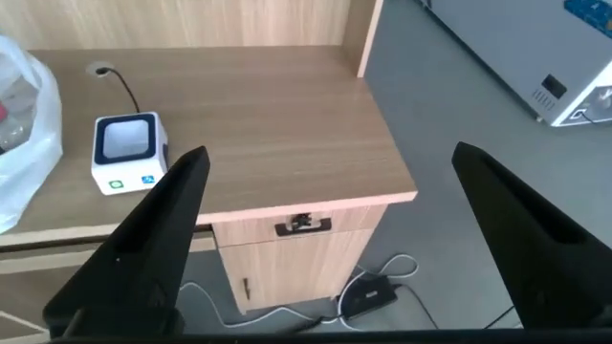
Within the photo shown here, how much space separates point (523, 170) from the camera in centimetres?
157.4

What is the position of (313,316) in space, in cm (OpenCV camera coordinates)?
(4.3, 55.7, 112.9)

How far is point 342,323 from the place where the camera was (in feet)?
3.705

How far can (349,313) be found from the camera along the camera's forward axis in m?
1.153

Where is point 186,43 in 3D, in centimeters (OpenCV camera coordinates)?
(-24.5, -26.3, 65.8)

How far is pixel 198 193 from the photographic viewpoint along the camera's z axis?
0.355 ft

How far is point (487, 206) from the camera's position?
4.05 inches

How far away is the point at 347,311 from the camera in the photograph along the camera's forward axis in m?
1.158

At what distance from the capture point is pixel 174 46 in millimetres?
657

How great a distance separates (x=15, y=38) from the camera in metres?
0.598

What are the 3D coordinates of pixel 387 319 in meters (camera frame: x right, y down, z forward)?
(0.333, 0.592, 1.172)

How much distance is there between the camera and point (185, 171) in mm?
103
